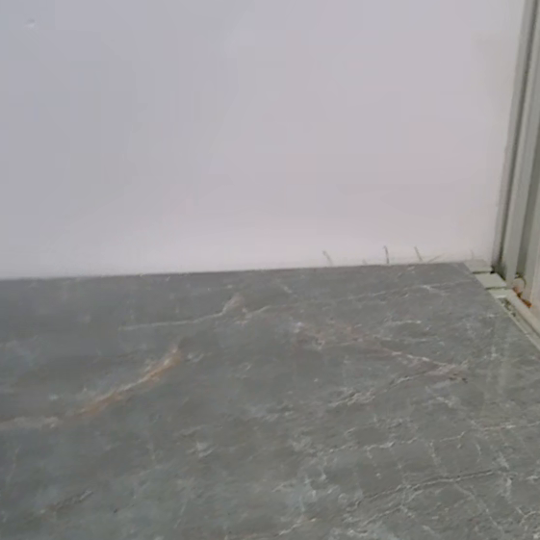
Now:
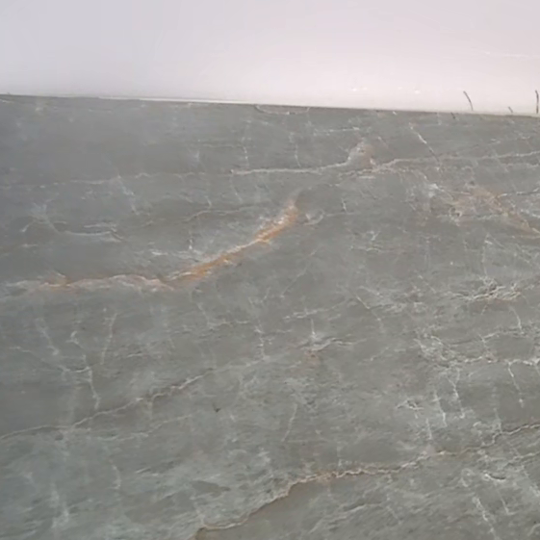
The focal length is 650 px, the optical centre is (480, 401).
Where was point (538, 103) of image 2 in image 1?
[387, 255]
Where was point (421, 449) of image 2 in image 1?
[295, 519]
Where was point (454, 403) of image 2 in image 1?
[322, 482]
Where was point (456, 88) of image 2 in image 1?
[316, 249]
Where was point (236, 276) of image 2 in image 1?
[128, 408]
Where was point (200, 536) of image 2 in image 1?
out of view
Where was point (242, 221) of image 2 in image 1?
[131, 365]
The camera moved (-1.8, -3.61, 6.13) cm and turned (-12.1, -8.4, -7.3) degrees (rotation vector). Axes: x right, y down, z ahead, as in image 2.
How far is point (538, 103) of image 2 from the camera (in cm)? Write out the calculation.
Match in image 1: (387, 255)
Lens distortion: small, but non-square pixels can throw off triangulation
Estimated depth ≈ 45.3 cm
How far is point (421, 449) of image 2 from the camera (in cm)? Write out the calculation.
Match in image 1: (295, 519)
Lens distortion: small, but non-square pixels can throw off triangulation
Estimated depth ≈ 22.8 cm
